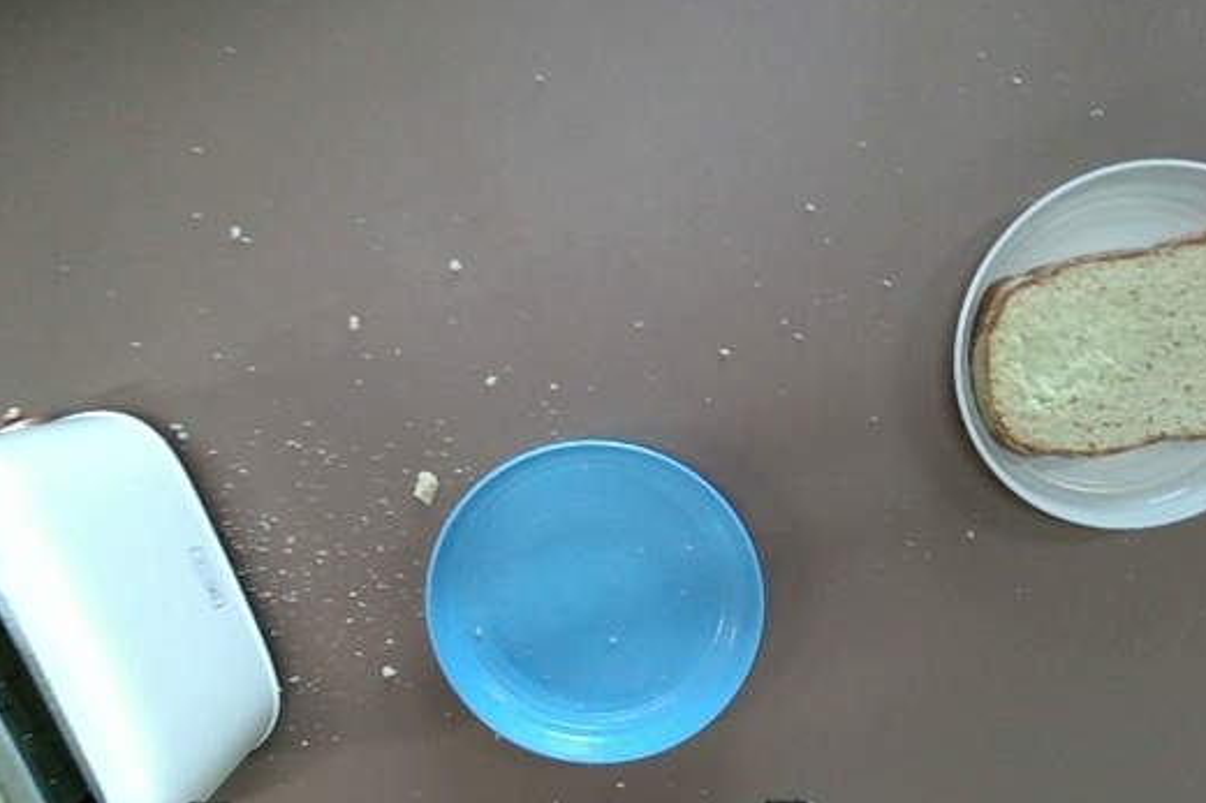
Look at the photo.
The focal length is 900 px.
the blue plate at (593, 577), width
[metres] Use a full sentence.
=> Side to side, the width of the blue plate at (593, 577) is about 0.198 metres.
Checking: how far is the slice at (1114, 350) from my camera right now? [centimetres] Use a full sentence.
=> The camera sees the slice at (1114, 350) at a depth of 48.5 centimetres.
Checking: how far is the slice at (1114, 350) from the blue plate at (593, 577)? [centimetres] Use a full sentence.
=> The vector from the slice at (1114, 350) to the blue plate at (593, 577) has a length of 31.5 centimetres.
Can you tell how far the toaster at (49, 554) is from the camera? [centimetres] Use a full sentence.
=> The toaster at (49, 554) appears at a camera distance of 40.5 centimetres.
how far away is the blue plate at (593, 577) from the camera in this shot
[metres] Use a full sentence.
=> The blue plate at (593, 577) is at a depth of 0.541 metres.
